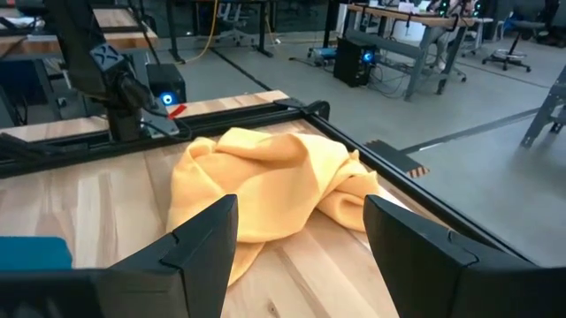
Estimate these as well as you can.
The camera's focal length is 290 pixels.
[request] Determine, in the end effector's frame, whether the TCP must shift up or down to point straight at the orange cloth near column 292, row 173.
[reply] Down.
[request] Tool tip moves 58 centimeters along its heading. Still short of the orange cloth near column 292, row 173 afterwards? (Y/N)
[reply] N.
